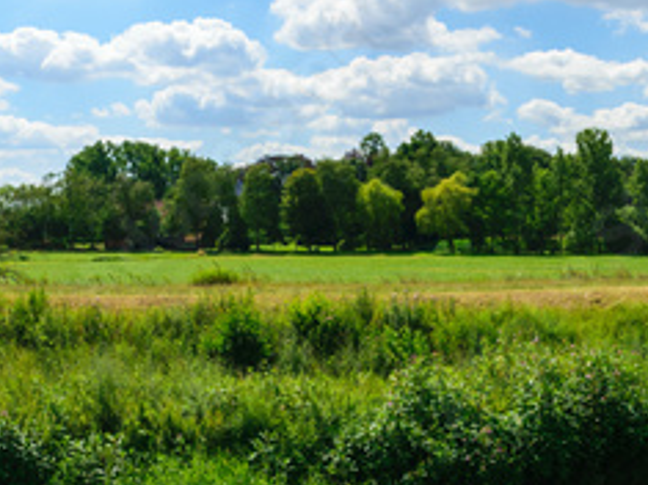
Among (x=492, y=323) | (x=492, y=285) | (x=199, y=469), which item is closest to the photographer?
(x=199, y=469)

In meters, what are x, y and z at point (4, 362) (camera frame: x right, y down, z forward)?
(-5.67, 2.13, 22.47)

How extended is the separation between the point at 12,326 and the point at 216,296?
500cm

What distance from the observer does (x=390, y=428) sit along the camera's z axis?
1641 centimetres

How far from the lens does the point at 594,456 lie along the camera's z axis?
1715 centimetres

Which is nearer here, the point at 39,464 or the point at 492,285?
the point at 39,464

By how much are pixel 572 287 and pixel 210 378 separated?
50.9 feet

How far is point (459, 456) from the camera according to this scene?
16.3m

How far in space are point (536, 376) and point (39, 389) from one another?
7165 millimetres

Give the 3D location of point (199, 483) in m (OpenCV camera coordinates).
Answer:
(-1.50, 2.96, 15.39)

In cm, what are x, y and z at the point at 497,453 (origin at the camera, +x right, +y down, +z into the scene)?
(235, 281, 1644)

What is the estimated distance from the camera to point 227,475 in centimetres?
1581

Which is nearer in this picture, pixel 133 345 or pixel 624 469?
pixel 624 469

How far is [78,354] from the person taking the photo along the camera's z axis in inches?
885

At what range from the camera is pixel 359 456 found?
16.4 m

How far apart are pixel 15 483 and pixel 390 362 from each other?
8.05 meters

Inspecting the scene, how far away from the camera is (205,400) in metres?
17.5

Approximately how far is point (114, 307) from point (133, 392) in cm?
792

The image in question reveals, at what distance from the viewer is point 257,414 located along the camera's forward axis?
1708cm

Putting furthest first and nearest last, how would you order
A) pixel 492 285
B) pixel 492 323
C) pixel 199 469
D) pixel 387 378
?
pixel 492 285
pixel 492 323
pixel 387 378
pixel 199 469

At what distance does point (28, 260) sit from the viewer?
235ft

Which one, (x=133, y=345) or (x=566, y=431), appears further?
(x=133, y=345)

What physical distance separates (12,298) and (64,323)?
3.10 meters
